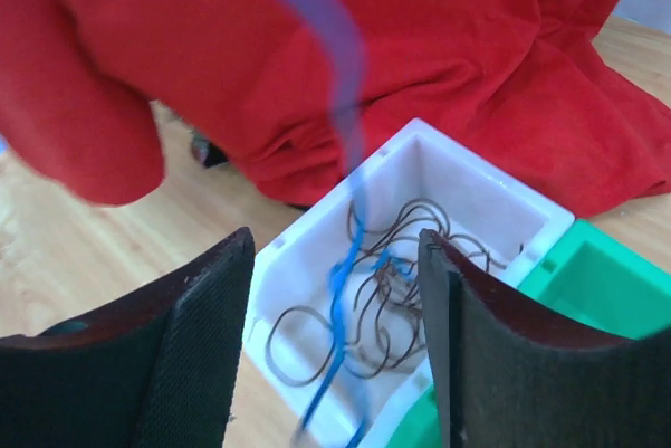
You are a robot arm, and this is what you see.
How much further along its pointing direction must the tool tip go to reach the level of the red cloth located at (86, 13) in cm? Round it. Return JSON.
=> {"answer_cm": 12}
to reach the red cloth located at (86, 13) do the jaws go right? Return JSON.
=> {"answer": false}
